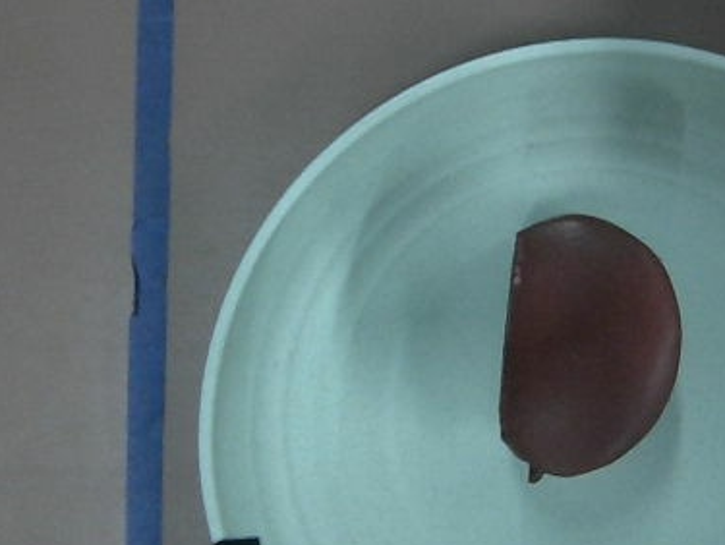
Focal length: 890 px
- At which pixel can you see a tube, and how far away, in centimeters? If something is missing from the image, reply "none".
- none
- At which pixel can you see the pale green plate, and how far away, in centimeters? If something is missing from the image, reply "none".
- (379, 350), 24.6 cm
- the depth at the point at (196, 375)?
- 25.6 cm
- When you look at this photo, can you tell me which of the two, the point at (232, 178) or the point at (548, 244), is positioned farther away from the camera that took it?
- The point at (232, 178)
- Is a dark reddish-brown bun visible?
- Yes
